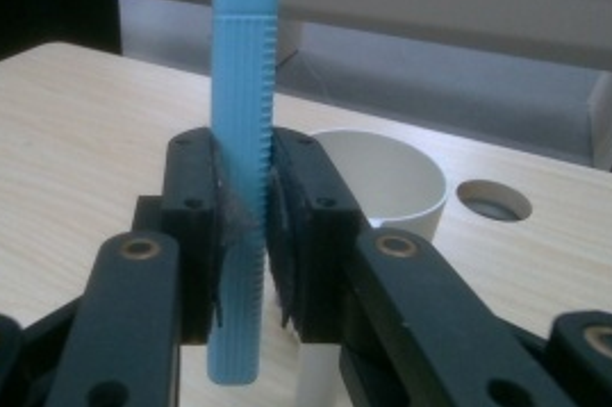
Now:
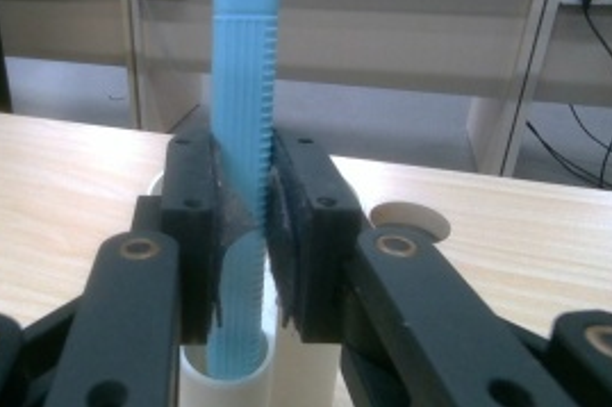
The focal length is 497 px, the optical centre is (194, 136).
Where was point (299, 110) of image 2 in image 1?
[400, 65]
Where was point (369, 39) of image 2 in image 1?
[489, 0]
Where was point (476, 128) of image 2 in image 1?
[600, 104]
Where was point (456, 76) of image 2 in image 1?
[584, 46]
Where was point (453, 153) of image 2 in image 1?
[567, 128]
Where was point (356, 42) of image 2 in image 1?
[473, 1]
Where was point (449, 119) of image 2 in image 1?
[569, 90]
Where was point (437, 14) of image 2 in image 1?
out of view
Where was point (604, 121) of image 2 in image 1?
out of view
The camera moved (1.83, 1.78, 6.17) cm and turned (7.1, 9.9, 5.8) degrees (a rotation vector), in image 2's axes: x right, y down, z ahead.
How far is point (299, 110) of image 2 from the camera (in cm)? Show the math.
Match in image 1: (400, 65)
Lens distortion: small
With the camera's turn undone = (400, 65) rotated by (-7.1, -9.9, -5.8) degrees = (299, 114)
Disparity in y = 114 − 110 = 4 px, too small to triangulate
Estimated depth ≈ 221.2 cm
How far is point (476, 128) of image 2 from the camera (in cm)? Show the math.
Match in image 1: (600, 104)
Lens distortion: small
With the camera's turn undone = (600, 104) rotated by (-7.1, -9.9, -5.8) degrees = (470, 134)
Disparity in x = 470 − 476 = -6 px, too small to triangulate
Estimated depth ≈ 188.4 cm
